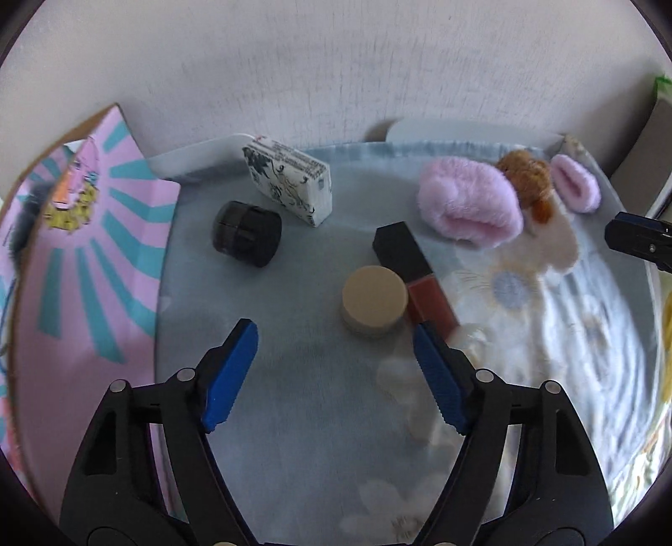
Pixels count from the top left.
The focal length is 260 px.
Input: What distance separates the black cap located at (245, 233) from the camera?
Output: 15.9 cm.
Input: I want to know how far the surface at (454, 376) is from the camera.
Output: 7.8 cm.
Input: What's the depth to the surface at (283, 90)?
Output: 16.6 cm.
